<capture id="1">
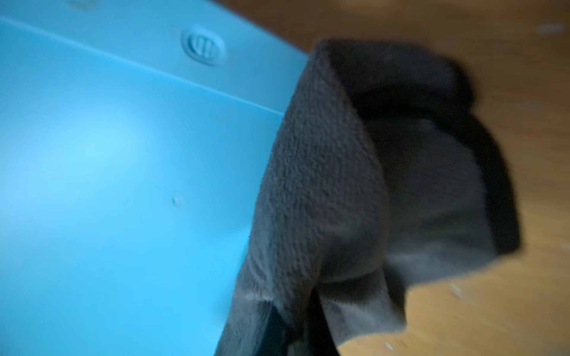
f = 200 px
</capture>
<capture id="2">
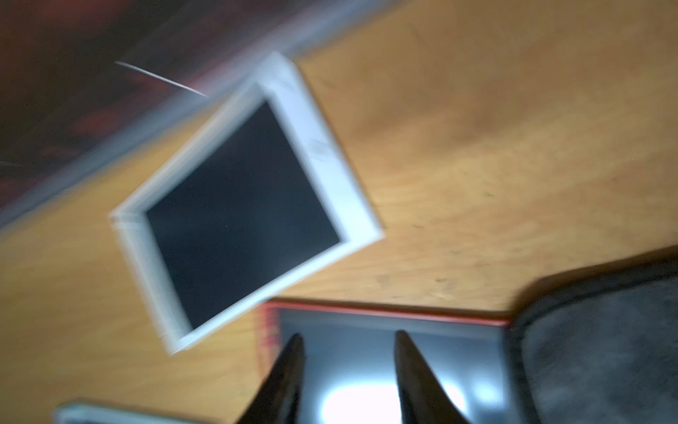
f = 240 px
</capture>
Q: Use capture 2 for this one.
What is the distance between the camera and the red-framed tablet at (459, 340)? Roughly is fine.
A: 17 cm
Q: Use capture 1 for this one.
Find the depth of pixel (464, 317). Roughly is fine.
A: 13 cm
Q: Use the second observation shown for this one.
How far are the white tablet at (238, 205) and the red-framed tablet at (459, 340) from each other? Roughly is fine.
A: 20 cm
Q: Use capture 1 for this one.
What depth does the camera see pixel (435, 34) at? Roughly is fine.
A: 10 cm
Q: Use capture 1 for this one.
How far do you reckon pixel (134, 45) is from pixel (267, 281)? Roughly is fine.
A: 9 cm
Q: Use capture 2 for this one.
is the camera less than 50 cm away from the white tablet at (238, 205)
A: yes
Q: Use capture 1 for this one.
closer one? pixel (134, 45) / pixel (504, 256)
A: pixel (134, 45)
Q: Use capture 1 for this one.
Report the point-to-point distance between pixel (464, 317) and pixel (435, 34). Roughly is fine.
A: 16 cm
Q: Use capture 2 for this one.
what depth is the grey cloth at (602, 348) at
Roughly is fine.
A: 13 cm
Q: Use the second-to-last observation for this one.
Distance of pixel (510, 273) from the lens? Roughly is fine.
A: 12 cm
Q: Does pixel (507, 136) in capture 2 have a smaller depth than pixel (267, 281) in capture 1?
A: no
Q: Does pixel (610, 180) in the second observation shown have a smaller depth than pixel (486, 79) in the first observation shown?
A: no
